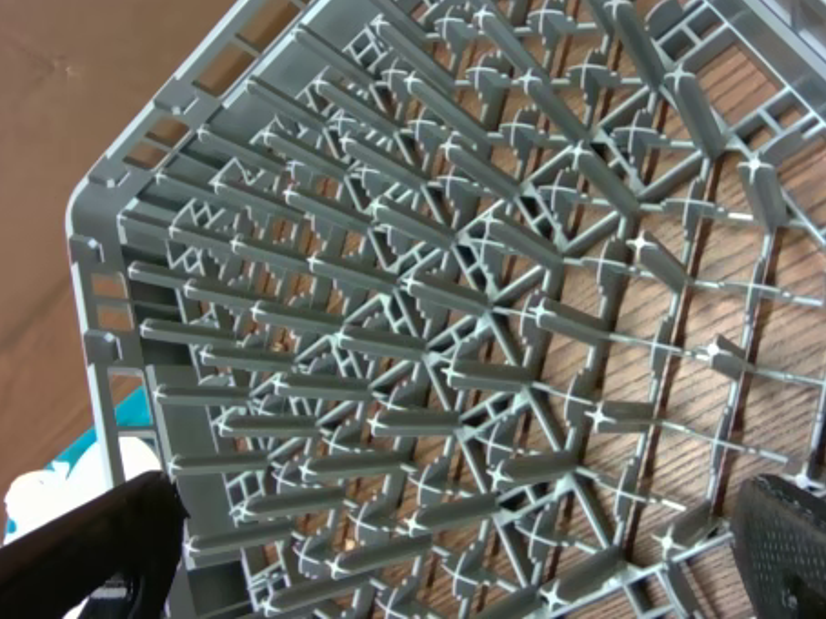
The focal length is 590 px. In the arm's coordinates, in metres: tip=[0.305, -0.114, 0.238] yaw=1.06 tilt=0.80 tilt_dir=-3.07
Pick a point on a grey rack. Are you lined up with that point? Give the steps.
Grey rack: at (386, 208)
Where the gripper would land if lowered straight down: (691, 449)
Error right in the picture ~ -0.149 m
Error up in the picture ~ 0.133 m
Picture right, in the arm's axes = (cos(yaw), sin(yaw)) = (cos(1.06), sin(1.06)) = (0.489, 0.872)
Picture up, in the arm's axes = (-sin(yaw), cos(yaw)) = (-0.872, 0.489)
Move = error right * picture right + error up * picture up = -0.149 * (0.489, 0.872) + 0.133 * (-0.872, 0.489) = (-0.189, -0.065) m
New position = tip + move = (0.305, -0.114) + (-0.189, -0.065) = (0.116, -0.179) m
Length of the move = sqrt((-0.189)**2 + (-0.065)**2) = 0.200 m
Lined up (within 0.02 m)? 0.200 >= 0.02, so no
